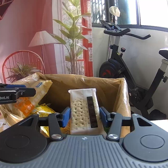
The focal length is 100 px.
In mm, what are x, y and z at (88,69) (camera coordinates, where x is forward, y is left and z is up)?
(1015, -48, 150)

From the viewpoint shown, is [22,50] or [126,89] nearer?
[126,89]

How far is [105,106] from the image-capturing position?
0.255 m

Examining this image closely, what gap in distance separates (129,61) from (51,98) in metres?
1.145

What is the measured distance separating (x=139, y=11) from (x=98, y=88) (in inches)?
52.73

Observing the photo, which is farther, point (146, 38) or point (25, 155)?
point (146, 38)

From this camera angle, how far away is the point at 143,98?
0.762m

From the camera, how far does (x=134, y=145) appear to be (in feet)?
0.143

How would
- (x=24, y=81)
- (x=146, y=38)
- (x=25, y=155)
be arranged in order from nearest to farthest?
(x=25, y=155) → (x=24, y=81) → (x=146, y=38)

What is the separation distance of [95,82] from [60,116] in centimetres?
16.4

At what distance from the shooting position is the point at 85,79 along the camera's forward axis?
259 millimetres

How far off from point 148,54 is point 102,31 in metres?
0.719

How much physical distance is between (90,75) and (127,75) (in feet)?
1.288

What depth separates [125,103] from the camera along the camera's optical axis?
139 mm

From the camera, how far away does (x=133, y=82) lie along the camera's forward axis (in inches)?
33.21

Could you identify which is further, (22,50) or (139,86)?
(139,86)

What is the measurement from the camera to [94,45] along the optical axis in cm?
126.4

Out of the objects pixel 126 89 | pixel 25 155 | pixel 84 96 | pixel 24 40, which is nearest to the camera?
pixel 25 155

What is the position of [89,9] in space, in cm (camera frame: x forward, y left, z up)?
(73.5, -5.7, 73.2)

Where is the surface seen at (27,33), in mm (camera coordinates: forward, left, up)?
(600, 454, 405)

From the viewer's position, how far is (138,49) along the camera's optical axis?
0.972m

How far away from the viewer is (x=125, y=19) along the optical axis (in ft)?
3.700

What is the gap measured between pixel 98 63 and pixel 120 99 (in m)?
1.284
